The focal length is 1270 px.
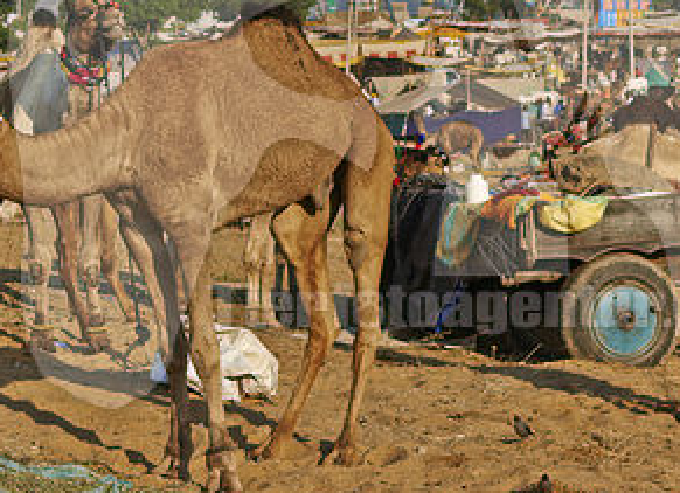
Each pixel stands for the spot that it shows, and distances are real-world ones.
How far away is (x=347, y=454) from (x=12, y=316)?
552 centimetres

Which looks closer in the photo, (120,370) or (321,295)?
(321,295)

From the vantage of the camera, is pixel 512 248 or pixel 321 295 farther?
pixel 512 248

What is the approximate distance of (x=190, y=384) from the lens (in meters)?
9.47

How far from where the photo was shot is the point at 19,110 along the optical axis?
37.9 ft

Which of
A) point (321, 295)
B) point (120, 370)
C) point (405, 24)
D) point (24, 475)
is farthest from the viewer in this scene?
point (405, 24)

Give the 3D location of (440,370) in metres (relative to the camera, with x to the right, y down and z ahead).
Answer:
(0.85, 1.04, 10.79)

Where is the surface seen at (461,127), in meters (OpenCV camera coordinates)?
(2.29, -2.24, 23.86)

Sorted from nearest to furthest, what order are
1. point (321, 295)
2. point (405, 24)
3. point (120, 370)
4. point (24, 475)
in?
point (24, 475), point (321, 295), point (120, 370), point (405, 24)

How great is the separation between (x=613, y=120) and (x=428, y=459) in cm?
1794

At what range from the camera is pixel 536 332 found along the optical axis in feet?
36.7

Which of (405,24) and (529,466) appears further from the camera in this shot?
(405,24)

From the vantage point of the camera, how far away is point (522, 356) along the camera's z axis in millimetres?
11298

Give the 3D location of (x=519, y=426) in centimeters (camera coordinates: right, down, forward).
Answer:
(121, 121, 862)

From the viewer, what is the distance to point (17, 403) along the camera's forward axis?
9.18 m

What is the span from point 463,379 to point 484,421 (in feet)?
4.52

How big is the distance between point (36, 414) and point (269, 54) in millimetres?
3015

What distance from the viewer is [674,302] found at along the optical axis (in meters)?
10.7

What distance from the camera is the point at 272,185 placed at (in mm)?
7872

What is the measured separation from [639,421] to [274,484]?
117 inches

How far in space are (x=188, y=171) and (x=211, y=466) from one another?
5.52 ft

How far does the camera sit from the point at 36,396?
9399 mm

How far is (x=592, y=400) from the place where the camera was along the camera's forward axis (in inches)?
378
